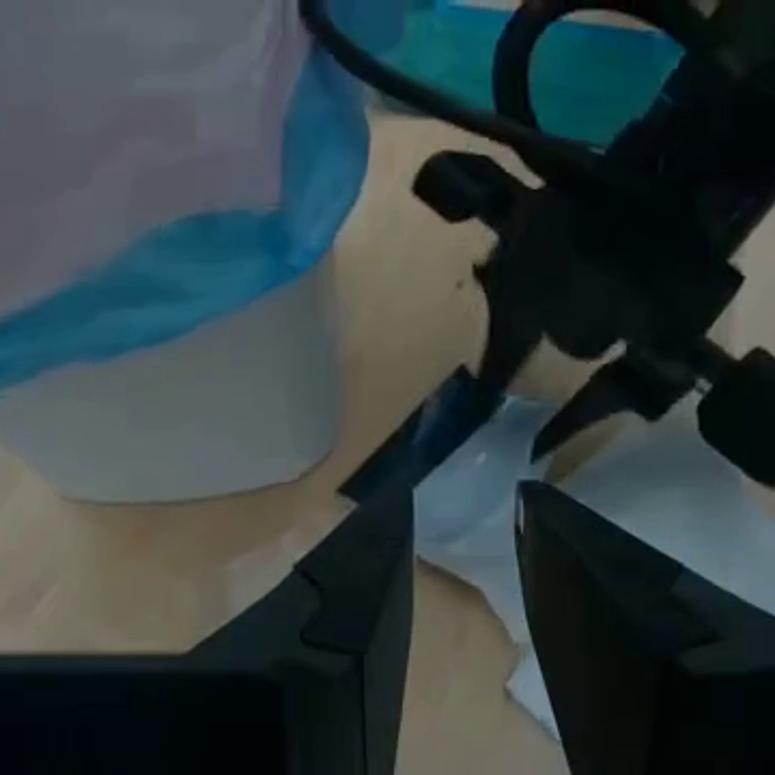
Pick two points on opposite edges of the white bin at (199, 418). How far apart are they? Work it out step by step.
True size ≈ 13.3 cm
Edges: (44, 478), (336, 357)
Size in the image = √((336 - 44)² + (478 - 357)²) = 316 px
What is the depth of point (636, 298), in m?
0.204
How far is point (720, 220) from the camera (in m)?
0.218
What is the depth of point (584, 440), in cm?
31.8
